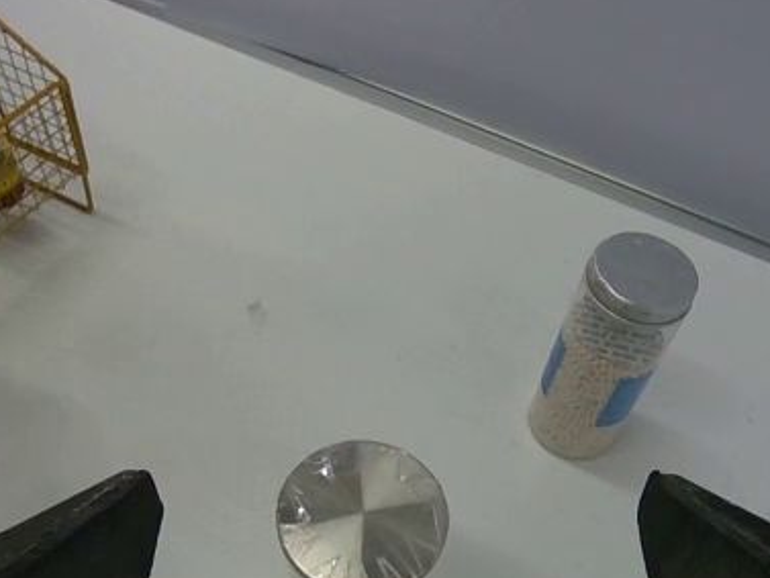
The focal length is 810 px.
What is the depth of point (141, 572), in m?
0.14
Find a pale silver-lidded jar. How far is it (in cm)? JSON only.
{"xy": [362, 509], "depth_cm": 31.8}
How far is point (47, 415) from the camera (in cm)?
50.2
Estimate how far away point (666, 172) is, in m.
0.68
